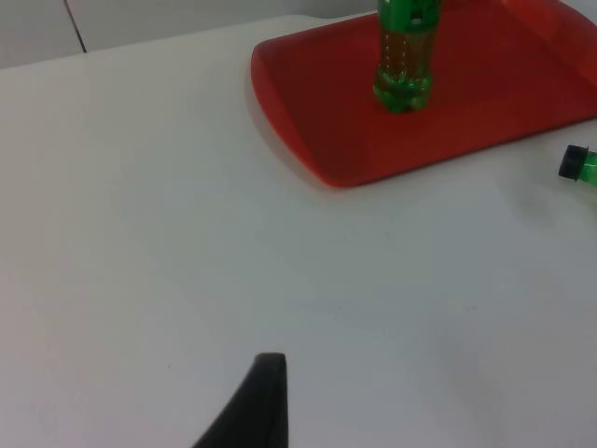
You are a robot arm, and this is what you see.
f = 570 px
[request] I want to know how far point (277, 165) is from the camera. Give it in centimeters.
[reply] 56.7 cm
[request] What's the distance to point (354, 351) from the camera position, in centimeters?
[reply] 43.5 cm
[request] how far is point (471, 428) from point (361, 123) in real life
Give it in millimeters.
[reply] 323 mm
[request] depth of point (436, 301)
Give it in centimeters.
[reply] 46.1 cm
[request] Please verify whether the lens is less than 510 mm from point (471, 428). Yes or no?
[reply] yes
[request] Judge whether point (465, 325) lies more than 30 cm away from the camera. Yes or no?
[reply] yes
